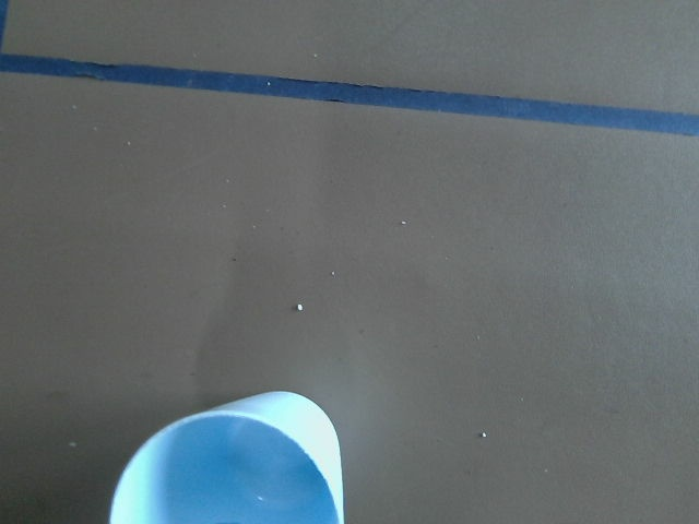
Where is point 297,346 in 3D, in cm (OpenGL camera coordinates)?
(-2.6, -4.3, -24.9)

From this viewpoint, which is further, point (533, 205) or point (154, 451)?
point (533, 205)

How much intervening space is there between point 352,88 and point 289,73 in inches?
1.30

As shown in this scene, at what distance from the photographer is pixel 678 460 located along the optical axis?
0.762 ft

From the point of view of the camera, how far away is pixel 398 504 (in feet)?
0.79

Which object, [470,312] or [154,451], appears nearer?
[154,451]

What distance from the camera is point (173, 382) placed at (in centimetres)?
25.3

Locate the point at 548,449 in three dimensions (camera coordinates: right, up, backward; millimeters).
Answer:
(93, -89, -237)

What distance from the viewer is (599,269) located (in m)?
0.24

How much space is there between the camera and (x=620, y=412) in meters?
0.23

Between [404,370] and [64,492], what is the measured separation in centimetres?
18.3

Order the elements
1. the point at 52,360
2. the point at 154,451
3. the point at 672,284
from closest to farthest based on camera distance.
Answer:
1. the point at 154,451
2. the point at 672,284
3. the point at 52,360

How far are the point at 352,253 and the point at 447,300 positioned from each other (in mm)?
51

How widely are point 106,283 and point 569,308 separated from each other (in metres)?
0.23

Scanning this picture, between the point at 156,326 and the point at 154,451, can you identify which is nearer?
the point at 154,451

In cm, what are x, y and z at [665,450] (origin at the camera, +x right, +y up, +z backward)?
(14.6, -8.8, -23.3)

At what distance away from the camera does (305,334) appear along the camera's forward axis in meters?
0.25

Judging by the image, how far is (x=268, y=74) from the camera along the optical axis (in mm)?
257

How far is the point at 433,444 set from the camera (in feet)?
0.79

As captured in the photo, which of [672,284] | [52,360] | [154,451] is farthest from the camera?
[52,360]

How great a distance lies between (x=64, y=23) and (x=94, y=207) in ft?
0.33

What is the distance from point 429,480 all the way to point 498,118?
0.584ft

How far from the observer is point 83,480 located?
0.25 meters
